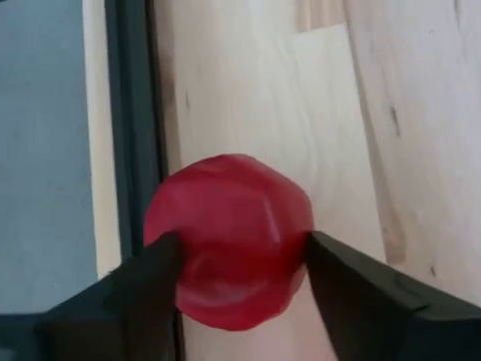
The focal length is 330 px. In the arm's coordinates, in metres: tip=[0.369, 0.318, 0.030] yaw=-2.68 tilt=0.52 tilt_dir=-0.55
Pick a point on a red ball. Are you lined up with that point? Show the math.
Red ball: pixel (227, 241)
Where the gripper would land: (247, 240)
Offset right in the image: about -0.001 m
Offset up in the image: about 0.002 m
Image right, in the arm's axes = (cos(yaw), sin(yaw)) = (cos(-2.68), sin(-2.68)) = (-0.895, -0.445)
Image up, in the arm's axes = (-sin(yaw), cos(yaw)) = (0.445, -0.895)
Move = offset right * image right + offset up * image up = -0.001 * (-0.895, -0.445) + 0.002 * (0.445, -0.895) = (0.002, -0.001) m
Target = tip + move = (0.369, 0.318) + (0.002, -0.001) = (0.371, 0.317) m
Distance to move = sqrt(0.002^2 + (-0.001)^2) = 0.002 m
Lined up (within 0.02 m)? 0.002 < 0.02, so yes
